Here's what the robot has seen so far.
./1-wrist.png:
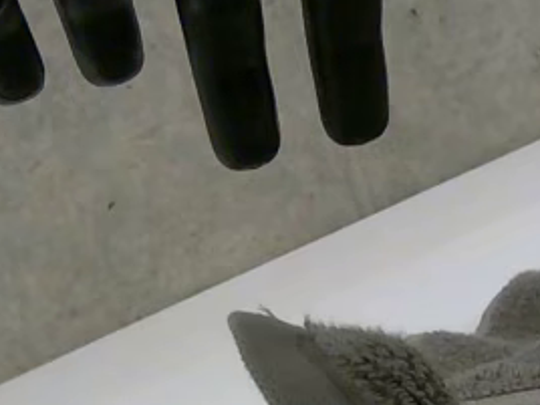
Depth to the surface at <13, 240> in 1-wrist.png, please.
26.4 in
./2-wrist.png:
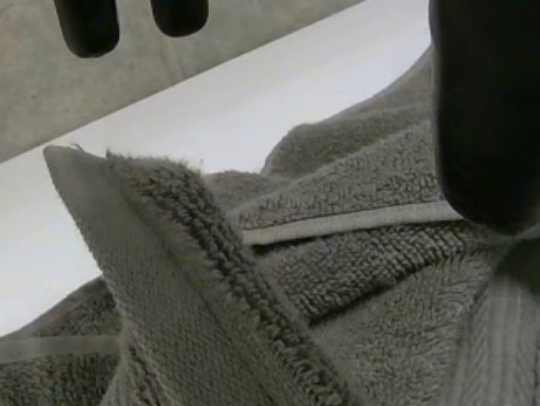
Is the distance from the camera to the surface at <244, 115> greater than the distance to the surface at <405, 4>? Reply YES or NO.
NO
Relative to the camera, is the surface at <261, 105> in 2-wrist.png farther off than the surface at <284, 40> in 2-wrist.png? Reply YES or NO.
NO
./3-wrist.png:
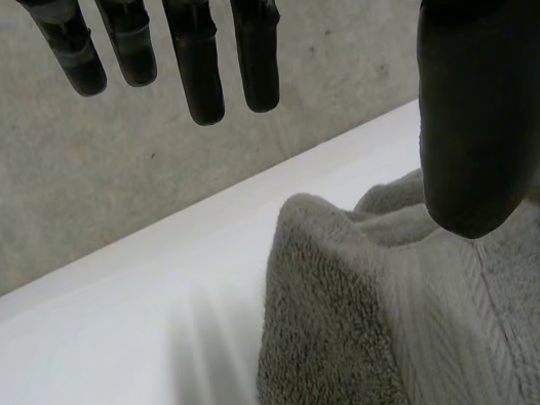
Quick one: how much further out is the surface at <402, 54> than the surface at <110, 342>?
14.8 in
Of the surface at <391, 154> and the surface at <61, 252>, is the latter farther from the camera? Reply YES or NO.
YES
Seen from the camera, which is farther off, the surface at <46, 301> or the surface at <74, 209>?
The surface at <74, 209>
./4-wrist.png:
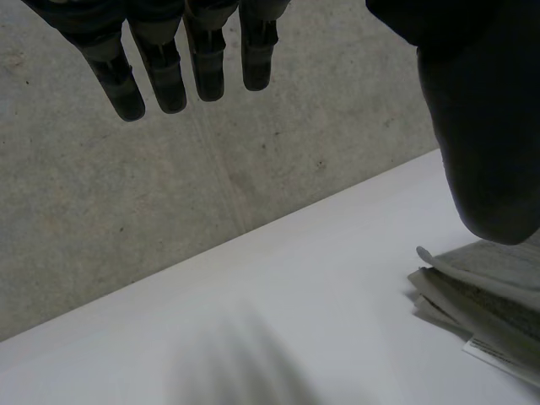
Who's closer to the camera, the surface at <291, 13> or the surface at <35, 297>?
The surface at <35, 297>
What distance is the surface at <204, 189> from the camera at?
25.3 in
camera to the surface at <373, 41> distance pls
29.3 in
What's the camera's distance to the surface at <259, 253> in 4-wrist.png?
20.7 in
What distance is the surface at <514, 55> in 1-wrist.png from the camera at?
29.3 in
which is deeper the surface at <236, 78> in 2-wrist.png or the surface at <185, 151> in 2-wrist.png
The surface at <236, 78> in 2-wrist.png
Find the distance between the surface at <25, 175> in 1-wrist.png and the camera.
26.2 in
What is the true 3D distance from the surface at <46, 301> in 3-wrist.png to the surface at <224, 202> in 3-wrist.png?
10.6 in
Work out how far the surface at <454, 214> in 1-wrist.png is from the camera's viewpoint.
24.5 in
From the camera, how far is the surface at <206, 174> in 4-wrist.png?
25.2 in
